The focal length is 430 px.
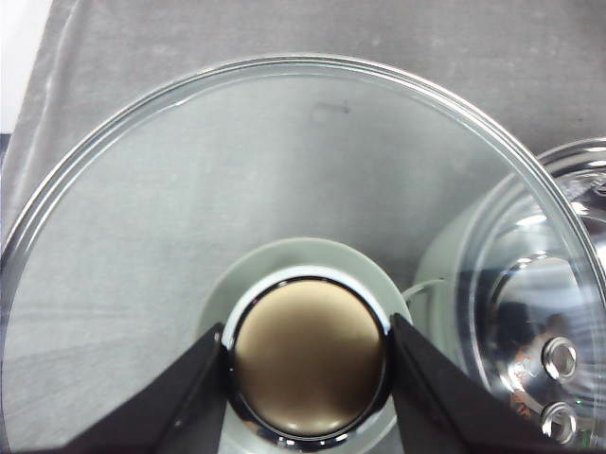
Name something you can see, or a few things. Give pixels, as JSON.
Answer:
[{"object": "glass lid", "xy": [238, 189]}]

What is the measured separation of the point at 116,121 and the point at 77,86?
38.5 centimetres

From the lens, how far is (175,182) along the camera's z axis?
44.2 cm

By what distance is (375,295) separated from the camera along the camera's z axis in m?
0.115

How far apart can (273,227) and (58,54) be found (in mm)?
330

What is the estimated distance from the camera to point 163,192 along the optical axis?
1.439 feet

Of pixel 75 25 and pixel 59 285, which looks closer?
pixel 59 285

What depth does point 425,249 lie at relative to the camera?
408mm

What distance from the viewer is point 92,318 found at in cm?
40.4

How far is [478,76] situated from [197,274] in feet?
1.167

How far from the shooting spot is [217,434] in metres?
0.097

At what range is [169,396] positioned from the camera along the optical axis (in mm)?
83

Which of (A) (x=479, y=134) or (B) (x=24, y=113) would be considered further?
(B) (x=24, y=113)

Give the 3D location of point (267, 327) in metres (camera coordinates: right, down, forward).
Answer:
(-0.012, 0.026, 0.110)

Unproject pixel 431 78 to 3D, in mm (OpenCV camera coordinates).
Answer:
(124, -158, 461)

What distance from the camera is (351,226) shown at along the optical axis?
418 millimetres

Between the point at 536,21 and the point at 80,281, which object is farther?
the point at 536,21
